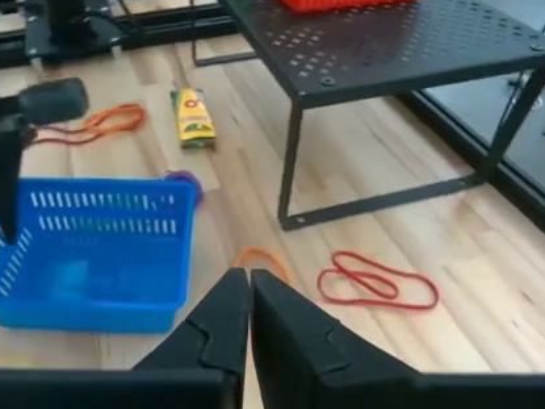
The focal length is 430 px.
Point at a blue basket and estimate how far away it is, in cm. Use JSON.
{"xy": [89, 275], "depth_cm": 34.1}
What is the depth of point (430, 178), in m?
0.418
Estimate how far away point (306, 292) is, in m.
0.330
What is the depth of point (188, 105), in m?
0.479
